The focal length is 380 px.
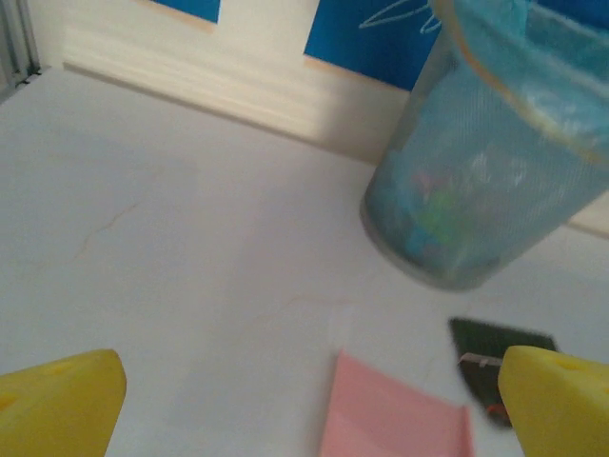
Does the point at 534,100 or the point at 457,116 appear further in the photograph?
the point at 457,116

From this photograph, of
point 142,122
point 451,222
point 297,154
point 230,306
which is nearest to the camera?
point 230,306

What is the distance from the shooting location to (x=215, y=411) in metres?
0.306

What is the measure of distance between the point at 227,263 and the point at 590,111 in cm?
34.8

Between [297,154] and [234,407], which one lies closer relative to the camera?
[234,407]

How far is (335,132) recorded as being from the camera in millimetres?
611

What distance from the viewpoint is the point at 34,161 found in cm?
42.1

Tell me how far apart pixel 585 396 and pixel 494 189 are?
0.322 m

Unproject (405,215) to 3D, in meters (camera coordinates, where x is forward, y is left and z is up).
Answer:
(0.438, -0.118, 0.014)

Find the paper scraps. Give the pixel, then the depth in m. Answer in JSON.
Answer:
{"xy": [433, 214], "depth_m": 0.410}

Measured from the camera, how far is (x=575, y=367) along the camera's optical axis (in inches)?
3.12

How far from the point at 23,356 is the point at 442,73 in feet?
1.438

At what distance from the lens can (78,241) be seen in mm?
371

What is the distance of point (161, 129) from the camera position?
0.525 m

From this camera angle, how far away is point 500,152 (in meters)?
0.333

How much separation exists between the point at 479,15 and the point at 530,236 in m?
0.226

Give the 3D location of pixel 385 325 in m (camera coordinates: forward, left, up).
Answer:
(0.417, -0.090, -0.108)

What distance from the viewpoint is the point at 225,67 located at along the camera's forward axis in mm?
548
